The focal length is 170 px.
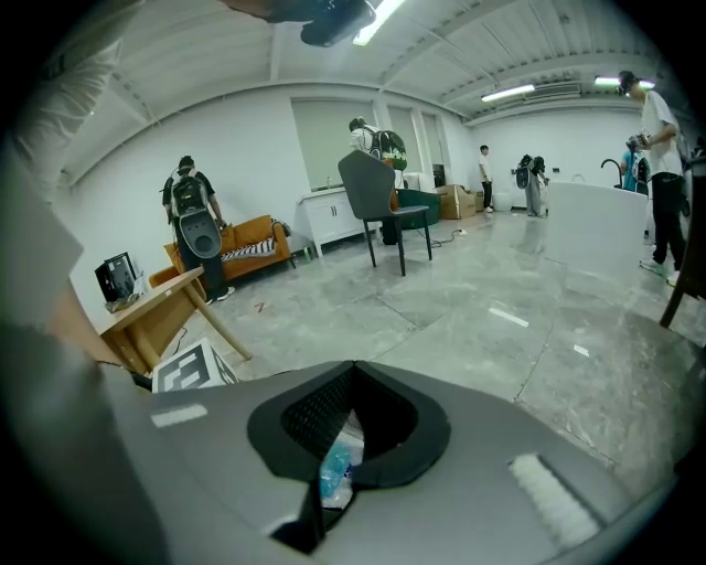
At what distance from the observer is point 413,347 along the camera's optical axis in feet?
1.82

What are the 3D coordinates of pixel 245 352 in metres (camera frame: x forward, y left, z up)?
(0.617, 0.481, -0.312)

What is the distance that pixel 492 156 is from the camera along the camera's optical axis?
2827 mm

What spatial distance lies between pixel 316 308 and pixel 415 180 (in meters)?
3.49

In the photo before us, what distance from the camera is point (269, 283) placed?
156.3 centimetres

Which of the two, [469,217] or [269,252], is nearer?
[269,252]

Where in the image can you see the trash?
(330, 478)

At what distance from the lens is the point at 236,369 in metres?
0.59

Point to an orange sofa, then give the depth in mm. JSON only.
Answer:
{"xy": [248, 238], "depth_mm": 1800}

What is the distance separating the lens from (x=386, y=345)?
0.59 meters

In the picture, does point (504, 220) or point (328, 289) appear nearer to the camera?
point (328, 289)

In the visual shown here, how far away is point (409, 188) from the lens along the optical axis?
3.14 meters

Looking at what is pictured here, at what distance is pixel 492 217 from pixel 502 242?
1775 millimetres

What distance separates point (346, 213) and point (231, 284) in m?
1.78

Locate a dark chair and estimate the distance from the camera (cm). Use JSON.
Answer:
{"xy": [381, 204], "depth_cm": 90.3}

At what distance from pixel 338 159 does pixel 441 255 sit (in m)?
2.24

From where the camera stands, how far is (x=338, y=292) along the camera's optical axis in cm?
106.2

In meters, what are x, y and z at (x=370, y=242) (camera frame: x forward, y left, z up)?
(1.265, -0.109, 0.299)

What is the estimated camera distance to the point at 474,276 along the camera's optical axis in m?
0.88
